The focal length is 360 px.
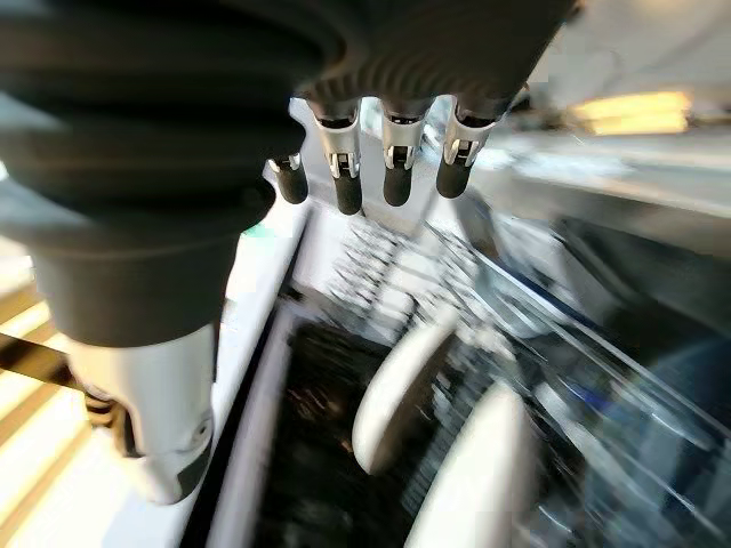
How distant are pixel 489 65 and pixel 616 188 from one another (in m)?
0.226

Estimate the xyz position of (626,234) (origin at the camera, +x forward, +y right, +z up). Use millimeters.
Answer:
(264, 203, 42)

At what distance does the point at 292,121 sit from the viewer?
6.5 cm

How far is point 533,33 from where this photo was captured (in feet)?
0.225

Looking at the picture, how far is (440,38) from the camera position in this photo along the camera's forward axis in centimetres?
6.6

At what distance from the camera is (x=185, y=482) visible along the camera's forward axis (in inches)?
3.84

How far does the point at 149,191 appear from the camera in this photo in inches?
2.04

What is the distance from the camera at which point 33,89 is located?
4.3 centimetres

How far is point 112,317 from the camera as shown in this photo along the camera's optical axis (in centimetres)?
5.9

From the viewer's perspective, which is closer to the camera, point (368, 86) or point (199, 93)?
point (199, 93)

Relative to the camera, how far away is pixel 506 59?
0.074 metres

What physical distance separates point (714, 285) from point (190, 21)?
0.301 metres

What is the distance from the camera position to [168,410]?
74mm

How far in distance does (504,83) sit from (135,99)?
0.076 m

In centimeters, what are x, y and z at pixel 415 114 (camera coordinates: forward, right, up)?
(12.9, 2.4, 6.3)

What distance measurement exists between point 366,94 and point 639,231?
0.254 m

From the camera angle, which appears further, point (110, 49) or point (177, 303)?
point (177, 303)

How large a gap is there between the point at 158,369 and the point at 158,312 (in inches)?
0.52

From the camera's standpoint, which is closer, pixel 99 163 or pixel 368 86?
pixel 99 163

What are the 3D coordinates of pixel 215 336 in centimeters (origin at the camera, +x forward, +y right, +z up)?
(8.1, -3.0, -1.0)

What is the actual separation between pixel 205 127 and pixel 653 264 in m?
0.311
